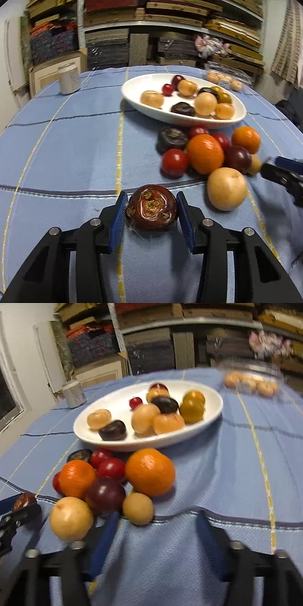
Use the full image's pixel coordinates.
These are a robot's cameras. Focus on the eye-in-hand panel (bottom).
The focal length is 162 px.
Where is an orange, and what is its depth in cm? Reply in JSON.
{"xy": [150, 472], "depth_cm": 13.7}
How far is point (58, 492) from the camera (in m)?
0.177
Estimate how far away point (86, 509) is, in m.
0.141
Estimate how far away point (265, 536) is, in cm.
11.3
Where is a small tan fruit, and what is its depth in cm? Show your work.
Pixel: (138, 508)
Edges: (122, 503), (154, 514)
Size in the image = sqrt((154 - 122)^2 + (514 - 503)^2) = 34 px
Actual size: about 2.9 cm
Depth = focal length * actual size / size in the image = 162 * 2.9 / 34 = 13.8 cm
